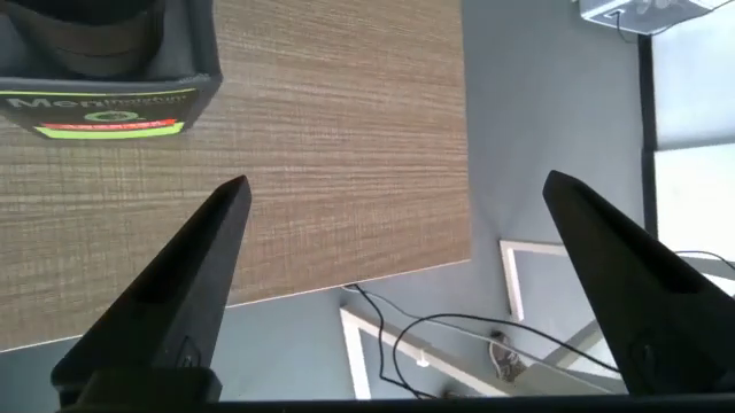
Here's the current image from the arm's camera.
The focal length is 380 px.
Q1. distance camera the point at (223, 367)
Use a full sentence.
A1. From the lens, the point at (223, 367) is about 988 millimeters away.

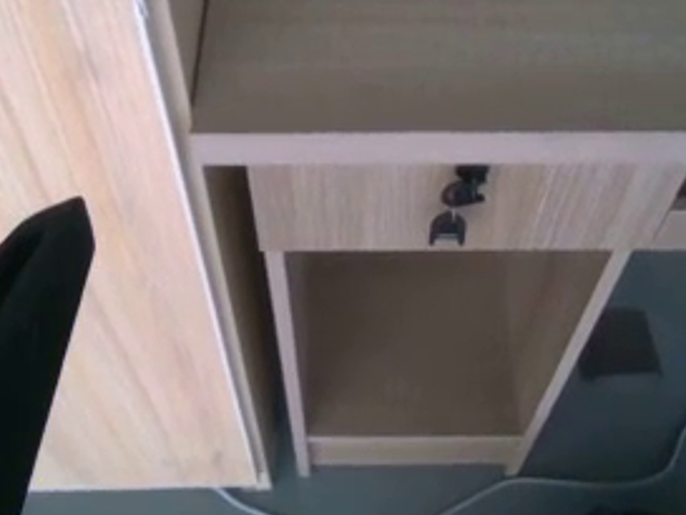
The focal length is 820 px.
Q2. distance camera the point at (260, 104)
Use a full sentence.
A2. From the lens, the point at (260, 104) is about 420 millimeters away.

